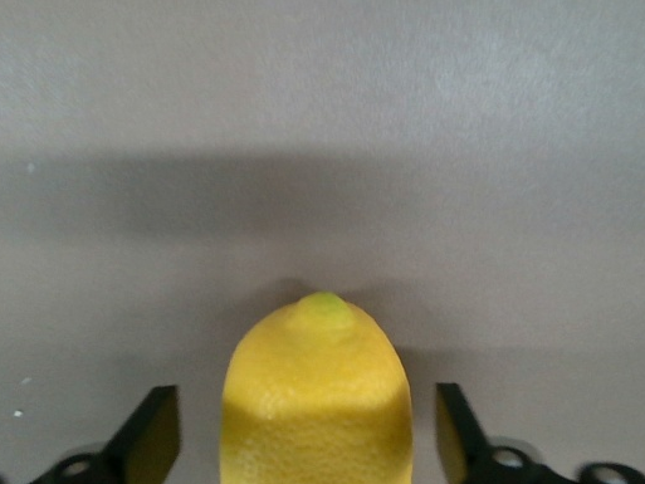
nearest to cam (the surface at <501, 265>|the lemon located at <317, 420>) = the lemon located at <317, 420>
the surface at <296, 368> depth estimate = 5.4 in
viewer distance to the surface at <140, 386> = 7.8 in
